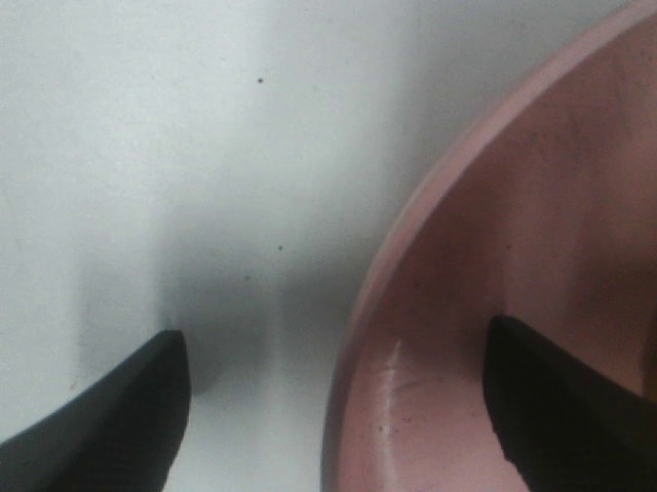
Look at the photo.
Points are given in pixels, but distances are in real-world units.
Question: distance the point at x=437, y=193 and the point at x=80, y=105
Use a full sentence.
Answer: distance from the point at x=437, y=193 to the point at x=80, y=105 is roughly 7.2 cm

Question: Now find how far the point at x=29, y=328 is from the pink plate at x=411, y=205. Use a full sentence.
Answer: The distance separating the pink plate at x=411, y=205 and the point at x=29, y=328 is roughly 8.4 cm.

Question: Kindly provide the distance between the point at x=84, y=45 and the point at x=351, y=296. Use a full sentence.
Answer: As the crow flies, the point at x=84, y=45 to the point at x=351, y=296 is 7.2 cm.

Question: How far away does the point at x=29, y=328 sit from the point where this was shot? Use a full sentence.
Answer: From the viewpoint of this photo, the point at x=29, y=328 is 10.8 cm away.

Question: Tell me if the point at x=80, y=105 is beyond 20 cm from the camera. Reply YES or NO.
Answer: NO

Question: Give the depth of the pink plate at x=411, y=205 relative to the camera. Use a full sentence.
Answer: The pink plate at x=411, y=205 is at a depth of 10.7 cm.

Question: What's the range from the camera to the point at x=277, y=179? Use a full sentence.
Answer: The distance from the camera to the point at x=277, y=179 is 10.4 cm.

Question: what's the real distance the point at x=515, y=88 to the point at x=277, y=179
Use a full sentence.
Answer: The estimated distance from the point at x=277, y=179 to the point at x=515, y=88 is 5.1 cm.

